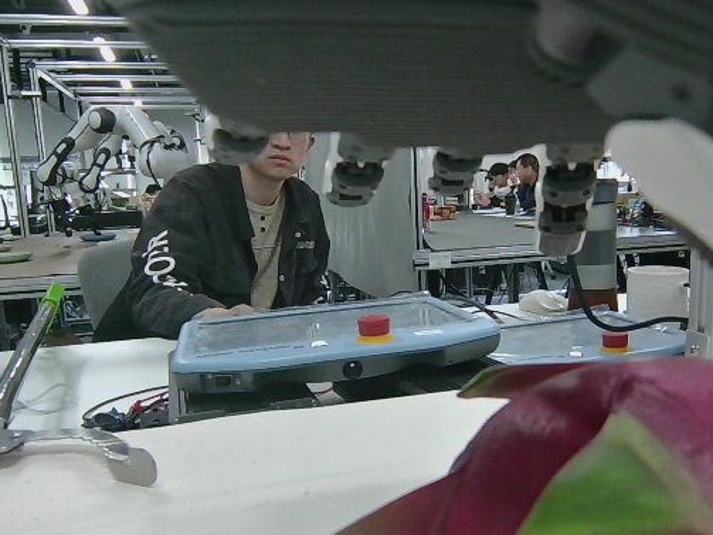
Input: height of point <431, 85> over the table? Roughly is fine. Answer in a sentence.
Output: It's 17 cm up.
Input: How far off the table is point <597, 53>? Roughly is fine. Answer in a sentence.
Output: It's 17 cm up.
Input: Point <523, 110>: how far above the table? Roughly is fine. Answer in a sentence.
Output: Its height is 17 cm.
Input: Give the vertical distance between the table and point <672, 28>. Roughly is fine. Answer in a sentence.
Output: Its height is 17 cm.
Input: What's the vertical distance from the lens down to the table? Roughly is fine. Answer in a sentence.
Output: It's 16 cm up.
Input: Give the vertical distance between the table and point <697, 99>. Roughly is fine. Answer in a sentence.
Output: Its height is 17 cm.
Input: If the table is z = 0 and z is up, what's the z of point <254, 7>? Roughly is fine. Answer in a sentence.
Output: It's 18 cm up.
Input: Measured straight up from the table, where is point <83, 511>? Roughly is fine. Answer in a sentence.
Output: It's 0 cm up.
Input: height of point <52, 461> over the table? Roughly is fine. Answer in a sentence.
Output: It's 0 cm up.
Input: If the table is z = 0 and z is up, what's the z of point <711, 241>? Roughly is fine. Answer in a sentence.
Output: It's 15 cm up.
